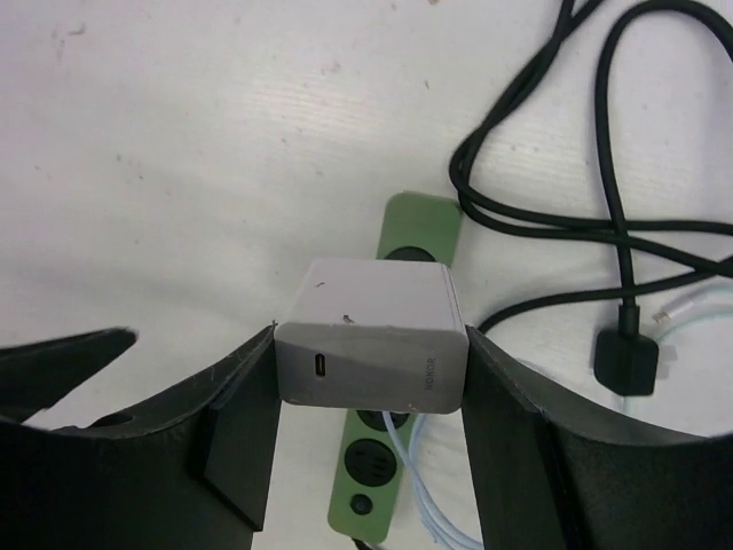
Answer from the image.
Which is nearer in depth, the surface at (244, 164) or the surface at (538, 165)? The surface at (538, 165)
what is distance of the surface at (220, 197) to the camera 12.7 in
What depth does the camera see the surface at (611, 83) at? 10.0 in
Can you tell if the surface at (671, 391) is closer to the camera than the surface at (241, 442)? Nope
